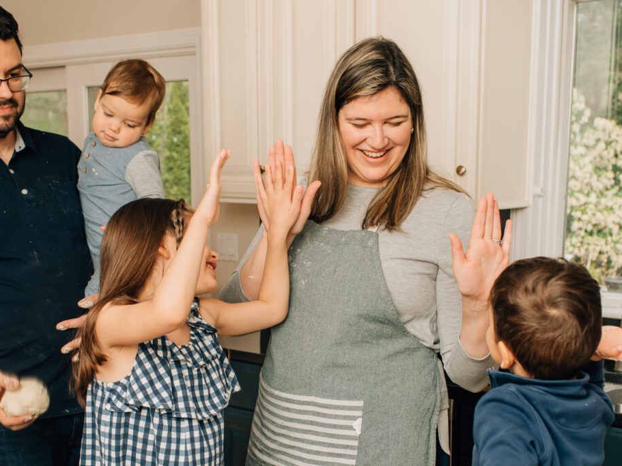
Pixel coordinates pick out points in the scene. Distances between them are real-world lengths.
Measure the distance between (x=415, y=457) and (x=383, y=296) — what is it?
1.04 ft

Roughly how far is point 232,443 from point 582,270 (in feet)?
4.78

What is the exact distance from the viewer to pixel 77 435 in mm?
1632

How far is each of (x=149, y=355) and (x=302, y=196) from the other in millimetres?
439

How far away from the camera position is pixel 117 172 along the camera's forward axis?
176cm

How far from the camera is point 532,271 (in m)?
1.07

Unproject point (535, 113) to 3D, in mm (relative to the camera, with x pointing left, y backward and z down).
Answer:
(-744, -2203, -396)

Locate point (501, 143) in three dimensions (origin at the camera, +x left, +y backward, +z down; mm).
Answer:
(-580, -2025, -273)

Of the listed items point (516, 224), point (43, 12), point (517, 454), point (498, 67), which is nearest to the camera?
point (517, 454)

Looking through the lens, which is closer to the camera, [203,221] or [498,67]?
[203,221]

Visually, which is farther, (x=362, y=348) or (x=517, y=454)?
(x=362, y=348)

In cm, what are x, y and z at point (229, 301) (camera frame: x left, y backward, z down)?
(19, -152, 16)

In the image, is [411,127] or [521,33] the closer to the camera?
[411,127]

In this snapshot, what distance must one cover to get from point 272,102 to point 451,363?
122cm

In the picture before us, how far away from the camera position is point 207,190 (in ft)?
3.92

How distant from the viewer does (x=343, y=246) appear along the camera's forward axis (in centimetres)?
136

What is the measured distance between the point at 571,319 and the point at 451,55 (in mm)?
1031

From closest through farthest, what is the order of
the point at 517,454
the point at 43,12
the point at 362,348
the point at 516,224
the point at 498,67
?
the point at 517,454
the point at 362,348
the point at 498,67
the point at 516,224
the point at 43,12

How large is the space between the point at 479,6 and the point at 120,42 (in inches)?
69.6

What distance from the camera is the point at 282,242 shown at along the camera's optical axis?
1333mm

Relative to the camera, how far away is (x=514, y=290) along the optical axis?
1072 mm

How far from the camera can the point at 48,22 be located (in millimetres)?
3193

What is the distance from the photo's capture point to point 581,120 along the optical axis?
7.54ft
